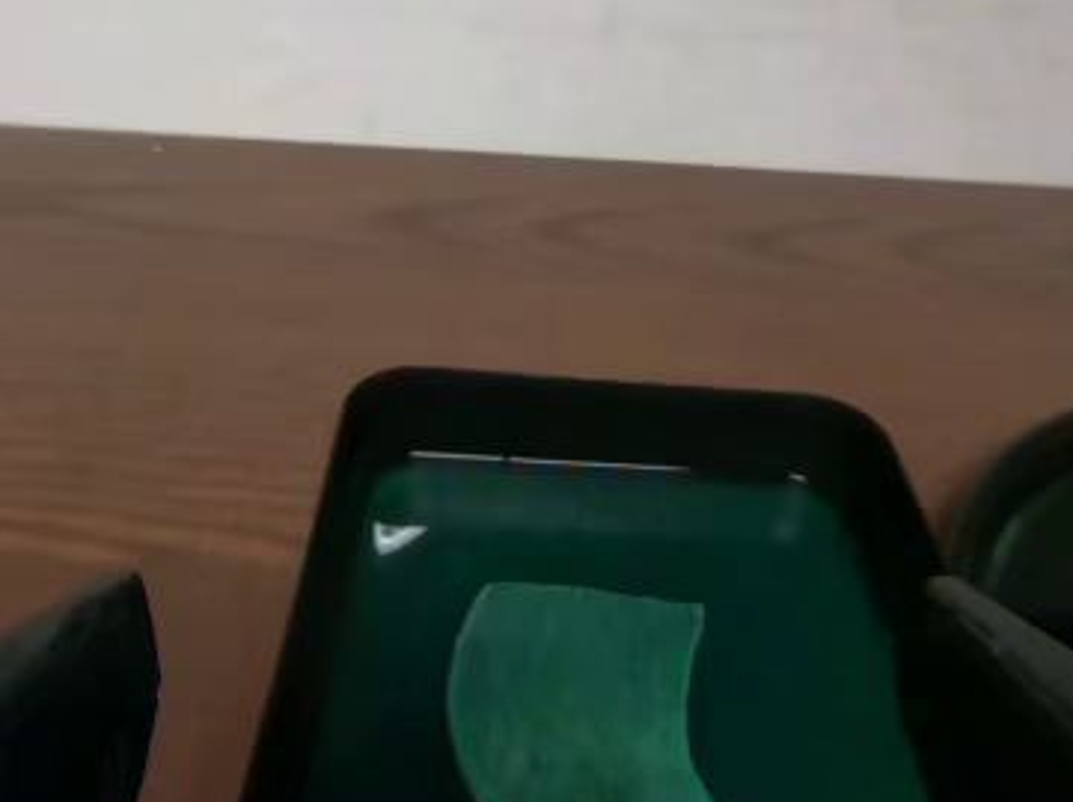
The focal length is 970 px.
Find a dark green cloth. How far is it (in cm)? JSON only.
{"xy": [572, 657], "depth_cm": 25.7}
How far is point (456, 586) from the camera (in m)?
0.31
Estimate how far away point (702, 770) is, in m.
0.26
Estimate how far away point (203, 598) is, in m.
0.30
